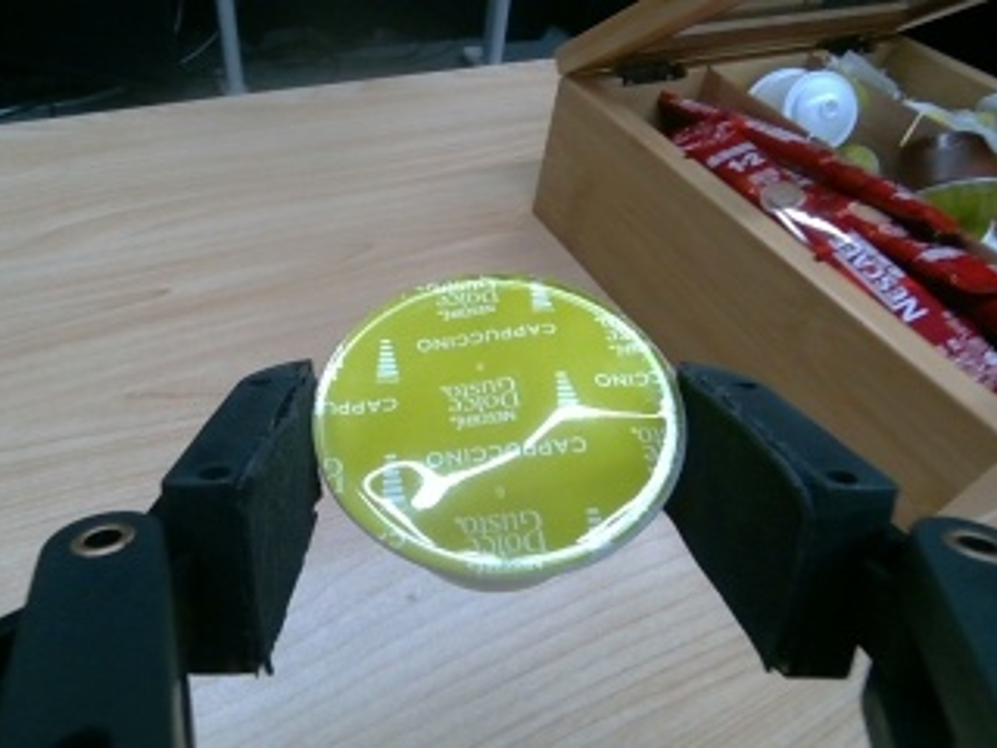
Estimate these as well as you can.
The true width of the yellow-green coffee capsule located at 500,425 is 4.6 centimeters.
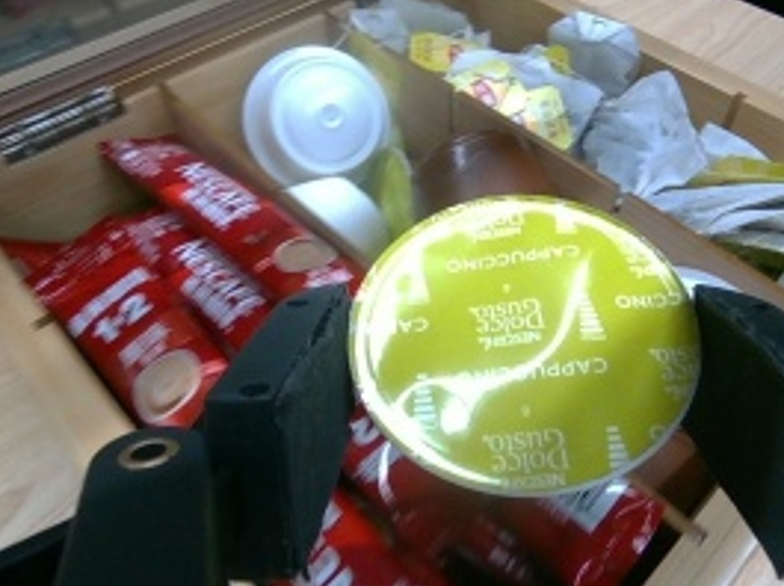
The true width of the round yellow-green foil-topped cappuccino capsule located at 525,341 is 4.8 centimeters.
